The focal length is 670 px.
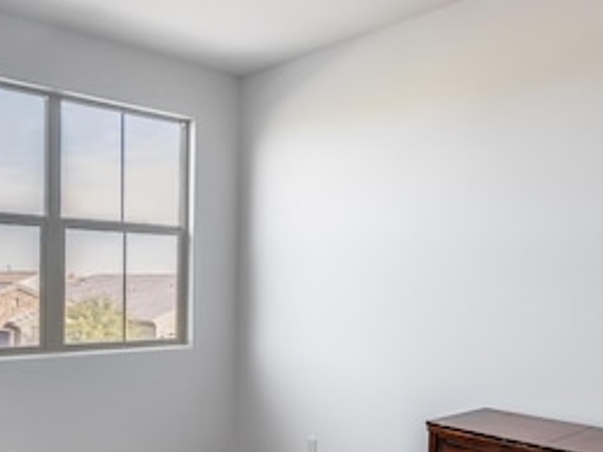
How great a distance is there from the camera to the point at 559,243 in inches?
113

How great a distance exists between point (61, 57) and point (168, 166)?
0.91 metres

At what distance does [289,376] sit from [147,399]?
878 mm

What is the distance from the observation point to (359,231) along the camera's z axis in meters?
3.72

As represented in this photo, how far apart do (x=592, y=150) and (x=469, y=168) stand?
0.58m

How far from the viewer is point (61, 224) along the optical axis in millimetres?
3754

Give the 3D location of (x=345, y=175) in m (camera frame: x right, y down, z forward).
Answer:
(0.25, -0.27, 3.83)

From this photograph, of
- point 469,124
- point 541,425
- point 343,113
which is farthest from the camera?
point 343,113

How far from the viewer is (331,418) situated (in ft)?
12.4

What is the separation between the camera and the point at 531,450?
237 cm

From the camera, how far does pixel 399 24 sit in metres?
3.62

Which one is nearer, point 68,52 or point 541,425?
point 541,425

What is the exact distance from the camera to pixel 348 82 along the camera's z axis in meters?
3.87

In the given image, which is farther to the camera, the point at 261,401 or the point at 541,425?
the point at 261,401

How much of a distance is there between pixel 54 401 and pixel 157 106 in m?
1.84

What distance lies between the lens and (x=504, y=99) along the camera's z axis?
3.13 metres

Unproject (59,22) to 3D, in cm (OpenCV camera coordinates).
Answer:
(-129, -106, 368)

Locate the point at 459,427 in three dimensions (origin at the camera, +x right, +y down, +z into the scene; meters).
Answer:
(0.64, 0.81, 2.61)

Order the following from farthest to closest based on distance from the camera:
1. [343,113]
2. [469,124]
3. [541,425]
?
[343,113], [469,124], [541,425]

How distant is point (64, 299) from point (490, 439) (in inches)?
96.4

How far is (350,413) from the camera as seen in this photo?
3.68m

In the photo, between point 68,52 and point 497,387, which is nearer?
point 497,387

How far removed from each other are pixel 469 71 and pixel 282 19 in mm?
1011
